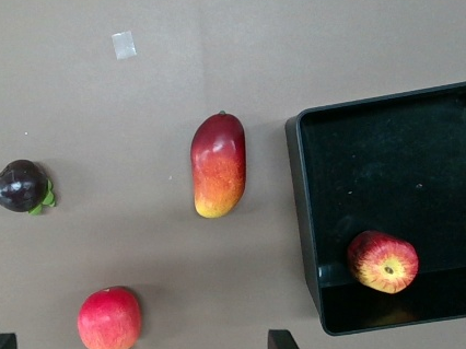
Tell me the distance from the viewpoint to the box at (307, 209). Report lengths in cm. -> 44.0
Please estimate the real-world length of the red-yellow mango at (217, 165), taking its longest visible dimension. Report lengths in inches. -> 4.6
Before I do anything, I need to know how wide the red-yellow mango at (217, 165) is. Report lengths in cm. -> 6.0
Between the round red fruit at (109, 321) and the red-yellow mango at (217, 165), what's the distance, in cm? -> 21.9
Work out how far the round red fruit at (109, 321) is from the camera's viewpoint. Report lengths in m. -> 0.493
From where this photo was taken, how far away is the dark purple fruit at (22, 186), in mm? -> 483
